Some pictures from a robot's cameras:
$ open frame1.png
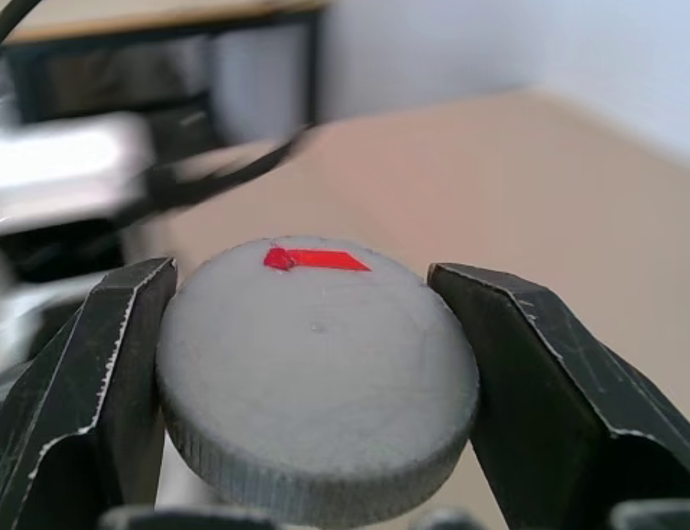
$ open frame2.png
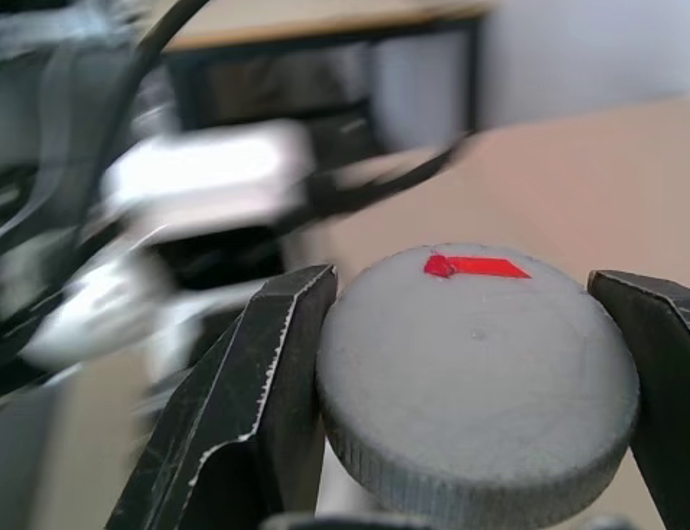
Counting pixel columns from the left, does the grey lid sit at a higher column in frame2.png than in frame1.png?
yes
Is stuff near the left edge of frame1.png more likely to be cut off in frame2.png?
no
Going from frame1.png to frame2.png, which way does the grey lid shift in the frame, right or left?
right
